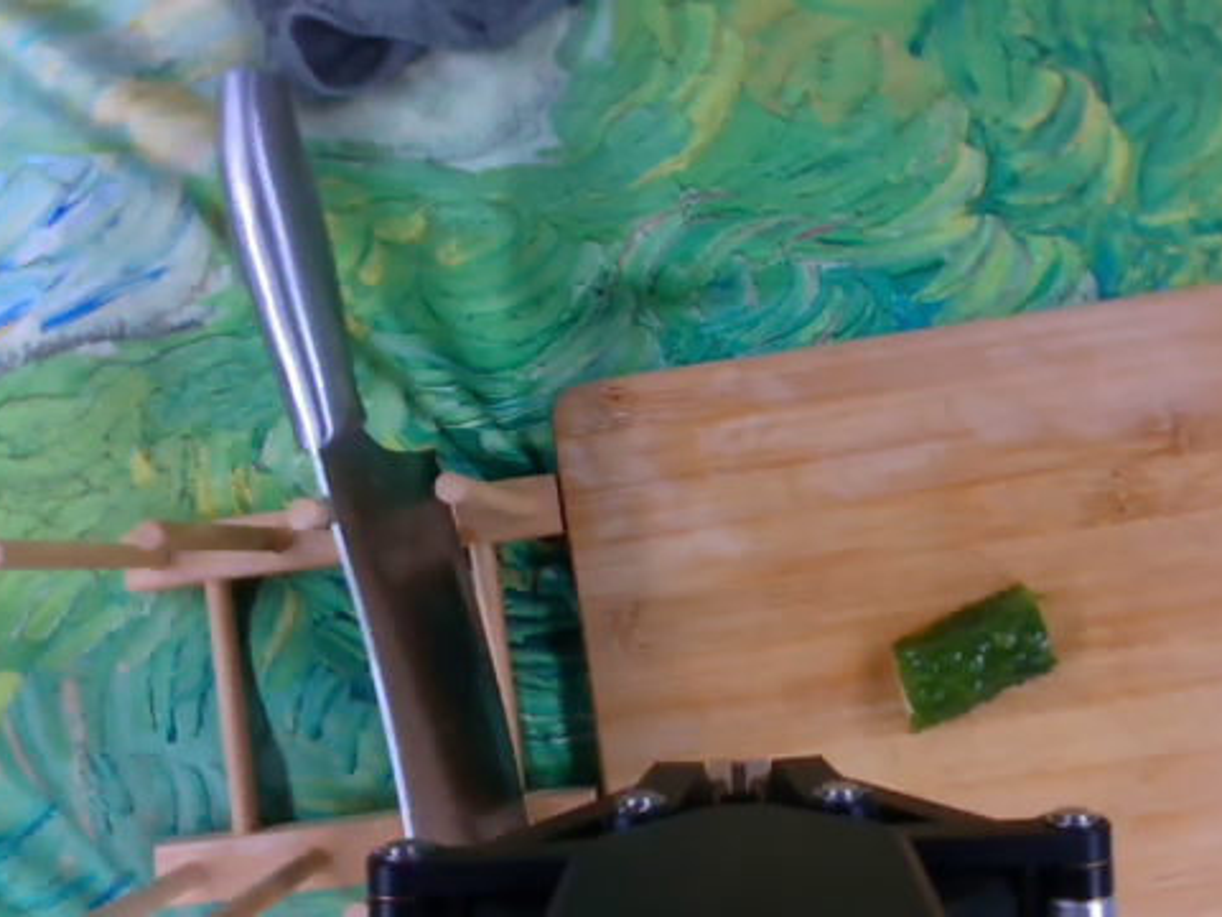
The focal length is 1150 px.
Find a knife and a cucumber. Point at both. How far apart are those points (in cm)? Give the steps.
Knife: at (393, 526), depth ~ 36.4 cm
Cucumber: at (981, 650), depth ~ 39.5 cm
Offset in the image plane ~ 19.7 cm
Depth offset = 39.5 - 36.4 = 3.1 cm
Straight-line distance = sqrt(offset in the image plane**2 + depth offset**2) = sqrt(19.7**2 + 3.1**2) = 19.9 cm
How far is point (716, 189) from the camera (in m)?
0.431
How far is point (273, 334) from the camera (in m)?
0.338
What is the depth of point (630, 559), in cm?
41.3
